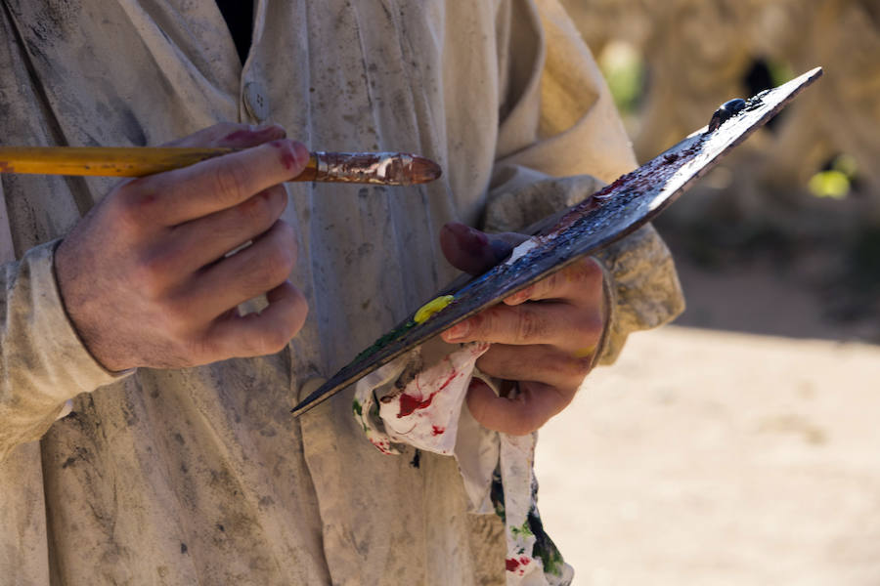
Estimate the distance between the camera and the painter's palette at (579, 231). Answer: approx. 0.783 m
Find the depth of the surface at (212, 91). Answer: approx. 0.872 m
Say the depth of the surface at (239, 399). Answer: approx. 0.882 m
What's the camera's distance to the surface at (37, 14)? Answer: approx. 0.841 m
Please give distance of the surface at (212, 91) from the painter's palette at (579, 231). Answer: approx. 0.226 m
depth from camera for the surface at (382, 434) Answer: approx. 0.888 m
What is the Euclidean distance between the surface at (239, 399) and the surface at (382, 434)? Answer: approx. 0.081 m
